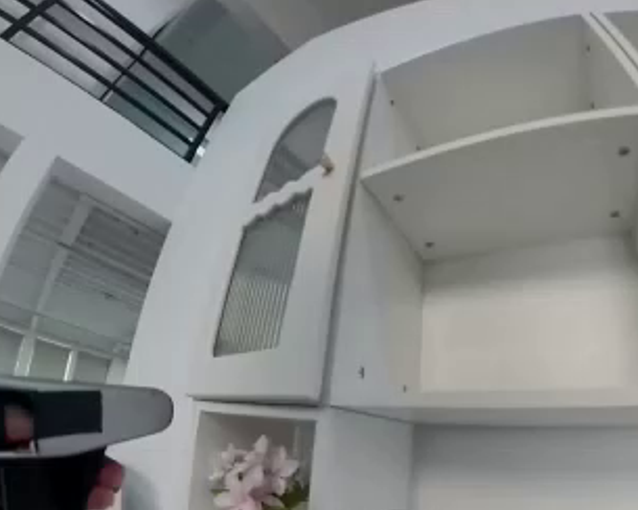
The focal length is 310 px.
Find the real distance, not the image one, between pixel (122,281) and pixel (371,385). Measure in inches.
131.5 in.

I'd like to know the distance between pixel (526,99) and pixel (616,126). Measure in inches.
13.8 in.

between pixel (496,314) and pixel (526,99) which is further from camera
Pixel (526,99).

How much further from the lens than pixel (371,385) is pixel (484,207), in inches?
3.0 in.

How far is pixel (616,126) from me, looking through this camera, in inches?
10.9 in.

